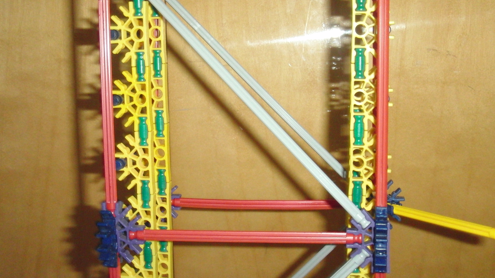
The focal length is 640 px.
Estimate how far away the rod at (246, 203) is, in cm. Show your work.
Opposite edges: (172, 202), (339, 205)
Actual size ≈ 11.1 cm
Apparent size = sqrt((339 - 172)^2 + (205 - 202)^2) = 167 px
Depth = focal length * actual size / apparent size = 640 * 11.1 / 167 = 42.5 cm
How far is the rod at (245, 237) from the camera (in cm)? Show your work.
Opposite edges: (129, 235), (361, 238)
Actual size ≈ 12.7 cm
Apparent size = sqrt((361 - 129)^2 + (238 - 235)^2) = 232 px
Depth = focal length * actual size / apparent size = 640 * 12.7 / 232 = 35.0 cm
